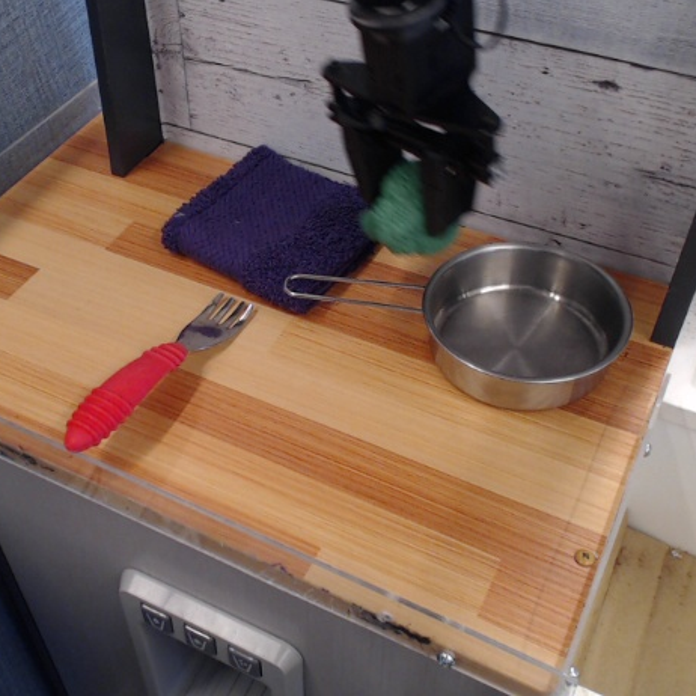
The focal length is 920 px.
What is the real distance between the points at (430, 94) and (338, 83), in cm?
5.2
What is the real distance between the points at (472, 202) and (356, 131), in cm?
6.5
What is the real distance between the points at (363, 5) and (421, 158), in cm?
7.1
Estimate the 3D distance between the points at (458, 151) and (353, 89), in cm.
6.1
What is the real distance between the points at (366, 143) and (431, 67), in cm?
5.7
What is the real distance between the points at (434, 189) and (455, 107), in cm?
3.7
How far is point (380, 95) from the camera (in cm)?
41.3
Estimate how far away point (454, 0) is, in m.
0.390
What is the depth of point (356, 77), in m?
0.435
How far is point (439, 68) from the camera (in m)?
0.403
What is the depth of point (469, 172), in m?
0.406
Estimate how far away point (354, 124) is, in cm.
43.9
